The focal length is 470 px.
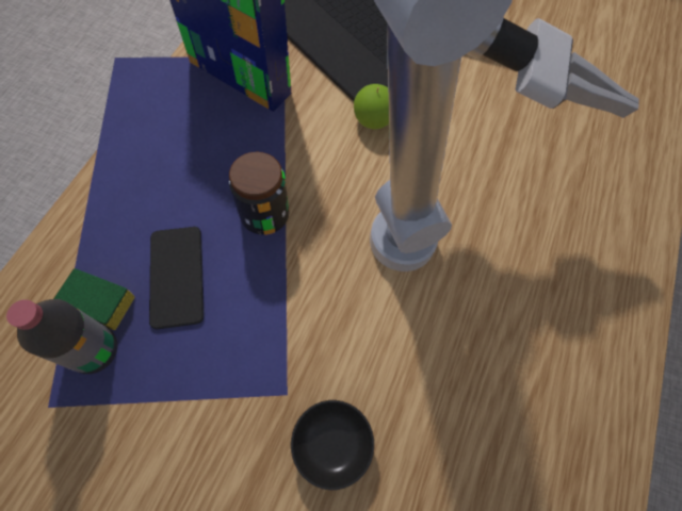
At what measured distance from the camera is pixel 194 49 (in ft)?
2.760

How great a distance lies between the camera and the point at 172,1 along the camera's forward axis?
768 mm

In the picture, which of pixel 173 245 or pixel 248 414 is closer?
pixel 248 414

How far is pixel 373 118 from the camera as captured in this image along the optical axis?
0.790m

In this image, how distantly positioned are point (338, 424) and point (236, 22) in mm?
603

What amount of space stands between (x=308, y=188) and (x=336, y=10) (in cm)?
41.7

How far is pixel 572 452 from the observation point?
0.628m

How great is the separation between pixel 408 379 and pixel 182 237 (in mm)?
400

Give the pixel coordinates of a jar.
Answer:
(259, 193)

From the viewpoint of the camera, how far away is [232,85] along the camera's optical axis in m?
0.859

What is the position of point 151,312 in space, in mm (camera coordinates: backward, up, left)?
(-677, -82, 272)

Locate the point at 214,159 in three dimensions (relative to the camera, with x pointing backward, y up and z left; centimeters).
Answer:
(-79.9, 16.4, 21.5)

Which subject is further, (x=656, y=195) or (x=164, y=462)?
(x=656, y=195)

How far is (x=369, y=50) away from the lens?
901mm

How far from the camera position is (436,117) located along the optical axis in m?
0.420

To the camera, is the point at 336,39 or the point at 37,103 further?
the point at 37,103

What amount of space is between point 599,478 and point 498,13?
1.945 feet

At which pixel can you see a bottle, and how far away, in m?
[63, 334], 0.538 m

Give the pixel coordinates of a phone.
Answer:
(176, 278)

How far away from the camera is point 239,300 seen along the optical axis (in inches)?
27.46

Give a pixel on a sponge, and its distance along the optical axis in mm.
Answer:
[96,297], 654 mm
